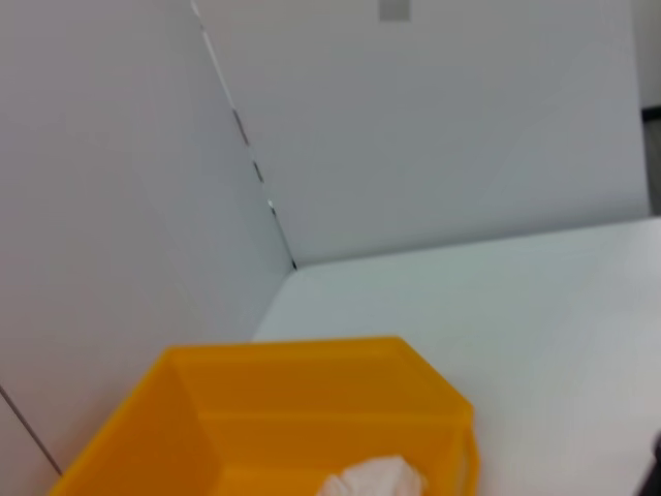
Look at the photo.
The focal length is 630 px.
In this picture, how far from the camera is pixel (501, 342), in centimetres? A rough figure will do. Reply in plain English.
The range from the camera to pixel (501, 342) is 54 centimetres.

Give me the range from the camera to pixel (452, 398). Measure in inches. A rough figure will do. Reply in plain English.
The camera is separated from pixel (452, 398) by 16 inches.

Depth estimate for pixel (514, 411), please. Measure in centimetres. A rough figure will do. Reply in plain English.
From the lens, pixel (514, 411) is about 47 centimetres away.

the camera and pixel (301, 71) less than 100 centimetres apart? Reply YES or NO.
YES.

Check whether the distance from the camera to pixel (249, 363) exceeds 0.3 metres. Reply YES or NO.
YES.

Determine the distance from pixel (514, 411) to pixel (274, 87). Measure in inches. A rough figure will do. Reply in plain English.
Straight-line distance, pixel (514, 411) to pixel (274, 87): 16 inches.

